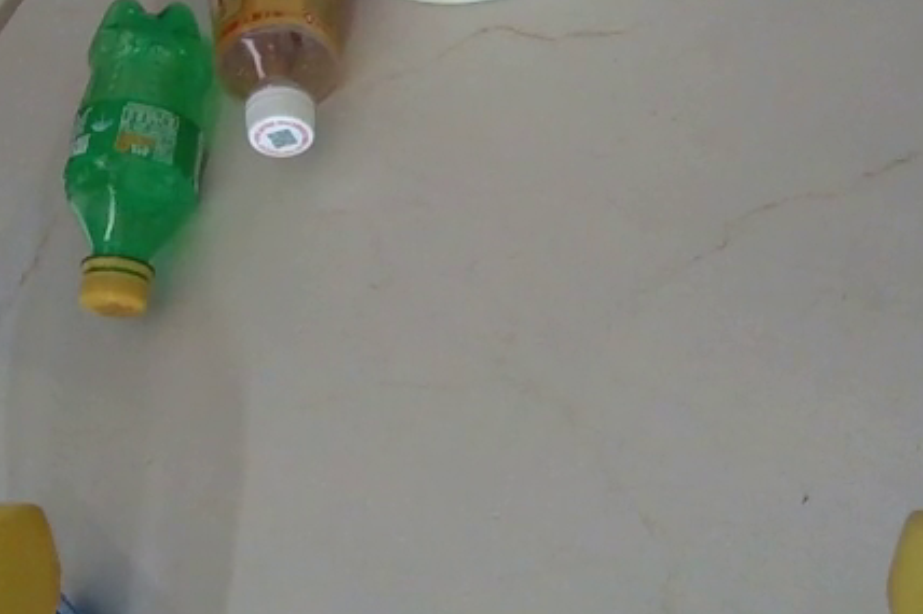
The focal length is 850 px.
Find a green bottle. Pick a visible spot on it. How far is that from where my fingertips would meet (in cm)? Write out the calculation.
Where the fingertips would meet: pixel (473, 550), depth: about 9.4 cm
Green bottle: pixel (147, 113), depth: about 39.9 cm
Ahead = object depth - fingertip depth = 39.9 - 9.4 = 30.5 cm
Right of the fingertips: about -15.0 cm
Down from the fingertips: about -9.7 cm
Total distance = sqrt(ahead^2 + right^2 + down^2) = sqrt(30.5^2 + (-15.0)^2 + (-9.7)^2) = 35.3 cm
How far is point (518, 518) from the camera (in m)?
0.288
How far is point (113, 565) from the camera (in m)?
0.361
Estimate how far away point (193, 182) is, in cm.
41.1
